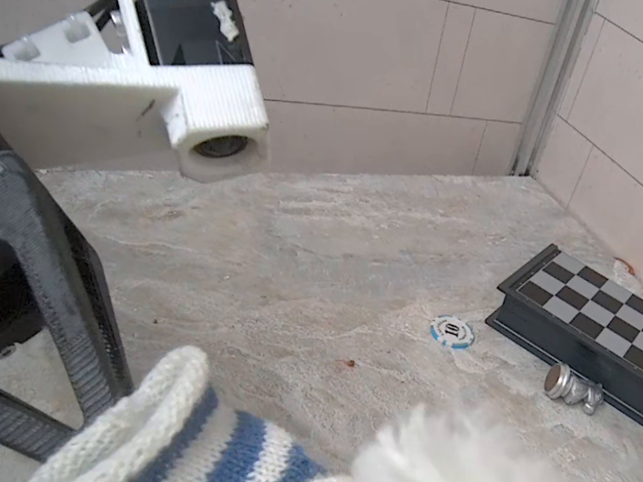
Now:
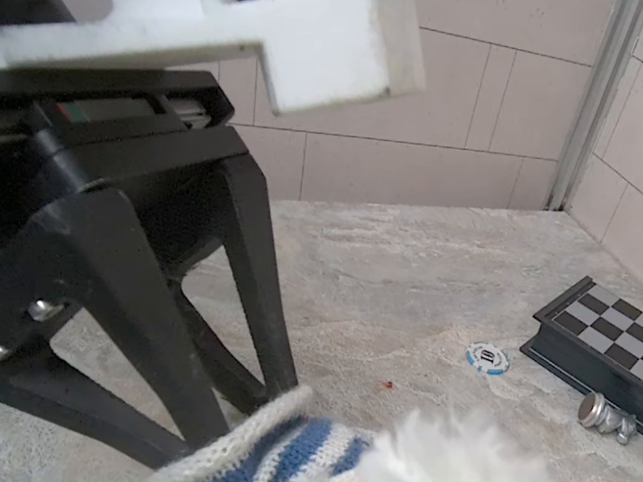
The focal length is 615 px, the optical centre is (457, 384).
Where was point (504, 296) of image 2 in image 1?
[468, 267]
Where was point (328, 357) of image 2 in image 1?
[287, 337]
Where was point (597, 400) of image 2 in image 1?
[563, 371]
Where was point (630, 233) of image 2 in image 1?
[597, 197]
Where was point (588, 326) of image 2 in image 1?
[553, 296]
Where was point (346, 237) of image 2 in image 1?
[303, 210]
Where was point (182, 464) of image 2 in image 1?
moved
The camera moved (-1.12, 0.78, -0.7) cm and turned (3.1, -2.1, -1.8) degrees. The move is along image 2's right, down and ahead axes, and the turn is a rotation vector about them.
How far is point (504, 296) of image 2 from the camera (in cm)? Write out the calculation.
Same point in image 1: (468, 267)
Lens distortion: small, but non-square pixels can throw off triangulation
Depth ≈ 65.0 cm
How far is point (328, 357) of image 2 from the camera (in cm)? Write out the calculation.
Same point in image 1: (287, 337)
Lens distortion: small
Without the rotation = (287, 337) rotated by (-3.1, 2.1, 1.8) degrees = (312, 366)
Disparity in x = 312 − 328 = -16 px
Pixels from centre = 312 − 457 = -145 px
Depth = (focal length × move right − pixels from centre × move ahead) / disparity = (615 × (-1.12) − (-145) × (-0.7)) / (-16) = (-688.8 − 101.5) / (-16) = -790.3 / (-16) = 49.4 cm
